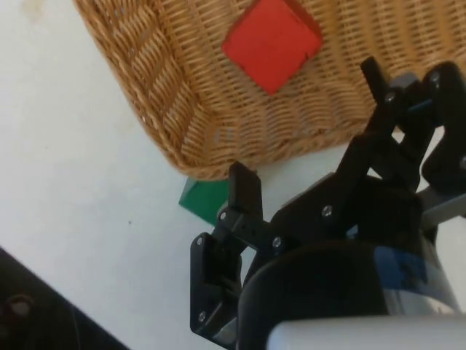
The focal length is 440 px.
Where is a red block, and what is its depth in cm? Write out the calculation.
Position in the image: (275, 36)
Edges: (244, 13), (301, 65)
Size in the image = √((301 - 244)² + (65 - 13)²) = 77 px
Physical size ≈ 5.0 cm
Distance from the camera = focal length × physical size / size in the image = 440 × 5.0 / 77 = 28.6 cm
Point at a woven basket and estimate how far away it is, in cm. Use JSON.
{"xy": [209, 118], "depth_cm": 38.3}
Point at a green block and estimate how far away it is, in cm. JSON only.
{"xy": [204, 198], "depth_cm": 39.0}
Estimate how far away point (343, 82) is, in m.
0.352
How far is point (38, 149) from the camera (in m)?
0.444
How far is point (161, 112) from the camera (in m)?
0.348
